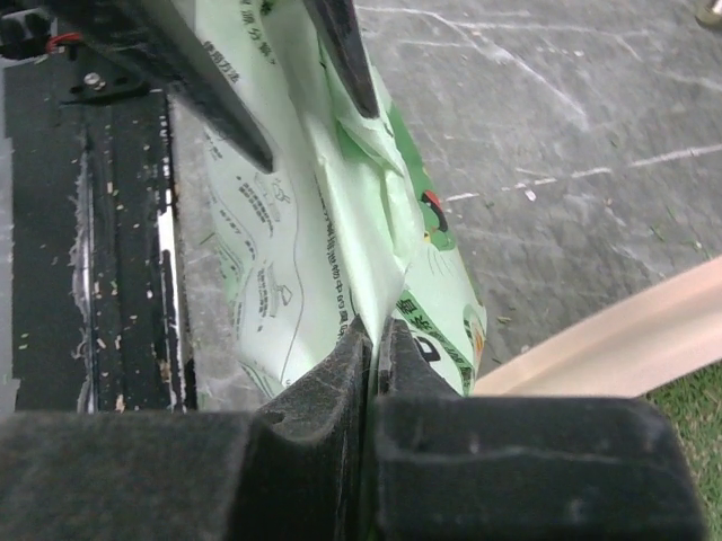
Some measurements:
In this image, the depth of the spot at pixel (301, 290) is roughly 17.4 centimetres.
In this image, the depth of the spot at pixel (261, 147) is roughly 15.4 centimetres.
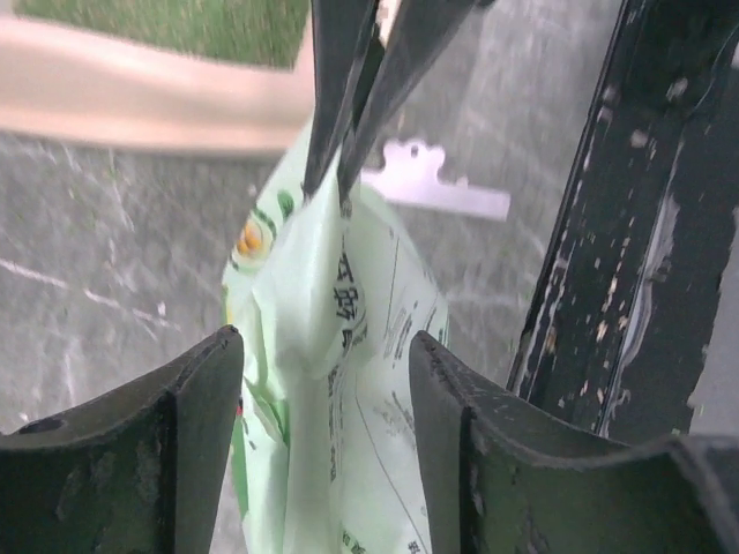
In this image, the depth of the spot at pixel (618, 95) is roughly 38.6 centimetres.
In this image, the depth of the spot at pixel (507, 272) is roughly 36.7 centimetres.
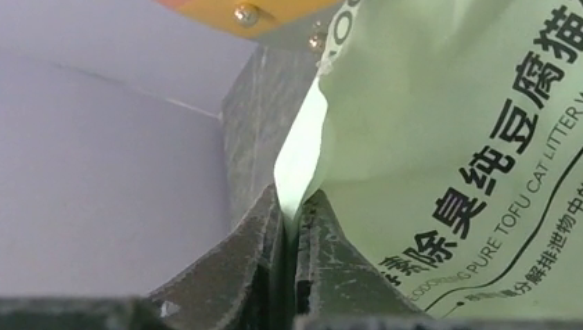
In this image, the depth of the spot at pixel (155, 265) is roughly 72.9 centimetres.
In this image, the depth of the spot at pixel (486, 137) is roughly 14.2 centimetres.
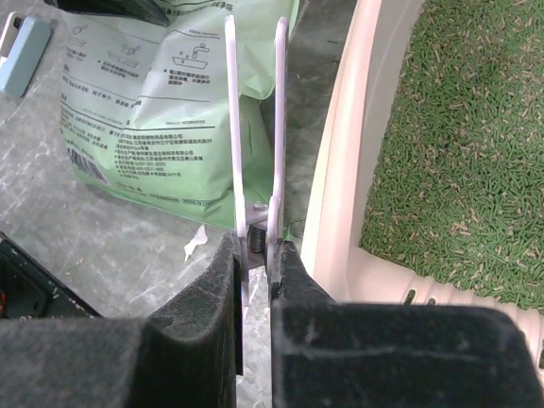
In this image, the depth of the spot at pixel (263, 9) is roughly 26.4 centimetres.
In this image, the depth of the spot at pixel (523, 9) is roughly 29.8 centimetres.
